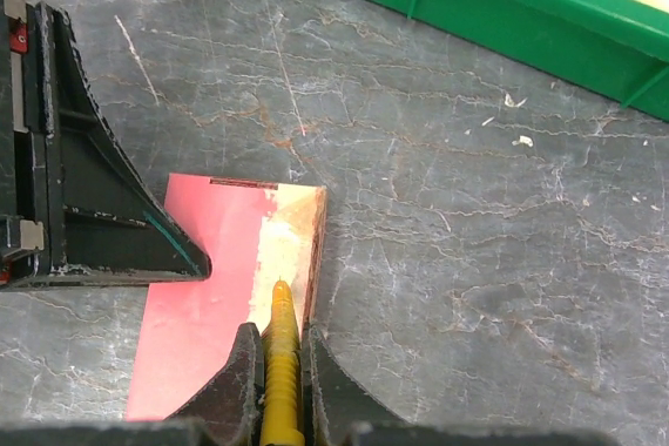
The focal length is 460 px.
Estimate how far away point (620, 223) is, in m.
0.240
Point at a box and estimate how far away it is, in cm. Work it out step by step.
Position in the image: (201, 305)
Opposite edges: (148, 289), (308, 318)
Apparent size = √((308 − 148)² + (318 − 289)²) = 163 px
Real size ≈ 8.0 cm
Depth = focal length × real size / apparent size = 460 × 8.0 / 163 = 22.6 cm
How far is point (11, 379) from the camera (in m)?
0.247
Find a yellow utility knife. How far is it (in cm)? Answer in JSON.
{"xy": [283, 353], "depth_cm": 12.5}
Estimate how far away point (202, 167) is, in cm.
26.1
